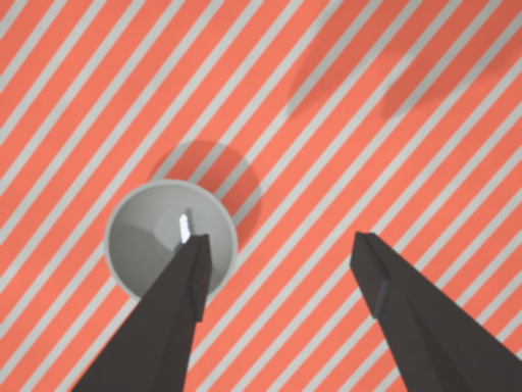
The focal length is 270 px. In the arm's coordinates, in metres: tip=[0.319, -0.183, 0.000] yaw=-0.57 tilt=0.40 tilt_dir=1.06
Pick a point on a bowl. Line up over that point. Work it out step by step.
Bowl: pixel (158, 233)
Where the gripper would land: (273, 215)
Error right in the picture ≈ -0.085 m
Error up in the picture ≈ -0.012 m
Picture right, in the arm's axes = (cos(yaw), sin(yaw)) = (cos(-0.57), sin(-0.57)) = (0.842, -0.540)
Picture up, in the arm's axes = (-sin(yaw), cos(yaw)) = (0.540, 0.842)
Move = error right · picture right + error up · picture up = -0.085 · (0.842, -0.540) + (-0.012) · (0.540, 0.842) = (-0.078, 0.036) m
New position = tip + move = (0.319, -0.183) + (-0.078, 0.036) = (0.241, -0.147) m
Length of the move = √((-0.078)² + 0.036²) = 0.086 m
Lined up to begin with (within 0.02 m)? 0.086 ≥ 0.02, so no
